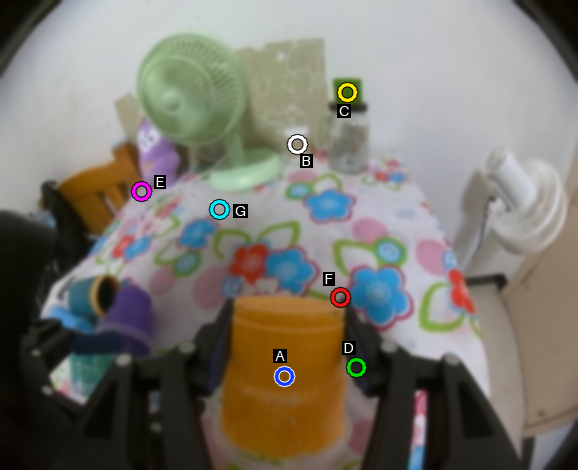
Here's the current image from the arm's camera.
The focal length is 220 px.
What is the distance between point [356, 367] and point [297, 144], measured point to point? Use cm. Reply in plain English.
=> The direct distance between point [356, 367] and point [297, 144] works out to 46 cm.
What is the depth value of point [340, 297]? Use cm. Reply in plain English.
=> The estimated depth of point [340, 297] from the camera is 24 cm.
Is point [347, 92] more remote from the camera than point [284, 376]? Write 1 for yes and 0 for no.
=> 1
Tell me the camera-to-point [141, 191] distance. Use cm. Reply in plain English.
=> From the viewpoint of this photo, point [141, 191] is 54 cm away.
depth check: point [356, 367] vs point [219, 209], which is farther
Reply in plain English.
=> Between point [219, 209] and point [356, 367], the one that lies farther from the camera is point [219, 209].
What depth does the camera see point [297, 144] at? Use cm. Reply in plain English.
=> The depth of point [297, 144] is 45 cm.
